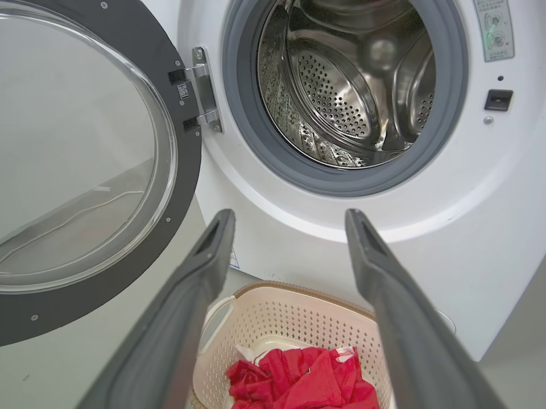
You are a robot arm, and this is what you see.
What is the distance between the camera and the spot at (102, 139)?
40 centimeters
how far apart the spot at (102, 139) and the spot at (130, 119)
5 centimeters
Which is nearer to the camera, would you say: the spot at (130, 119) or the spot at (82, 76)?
the spot at (82, 76)
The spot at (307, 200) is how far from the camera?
50 centimeters
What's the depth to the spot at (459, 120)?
31 centimeters
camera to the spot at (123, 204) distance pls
45 centimeters
